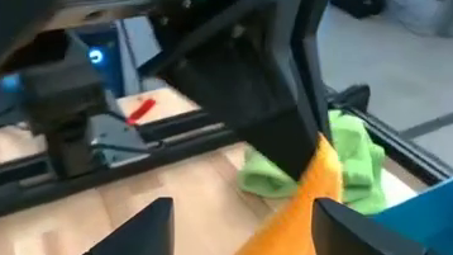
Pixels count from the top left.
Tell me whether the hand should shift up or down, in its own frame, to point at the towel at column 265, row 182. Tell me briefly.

You'd move down.

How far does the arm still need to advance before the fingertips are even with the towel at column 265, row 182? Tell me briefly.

About 12.8 inches along the axis.

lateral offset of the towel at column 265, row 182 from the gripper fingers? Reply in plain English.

For the towel at column 265, row 182: 1.8 inches to the right.

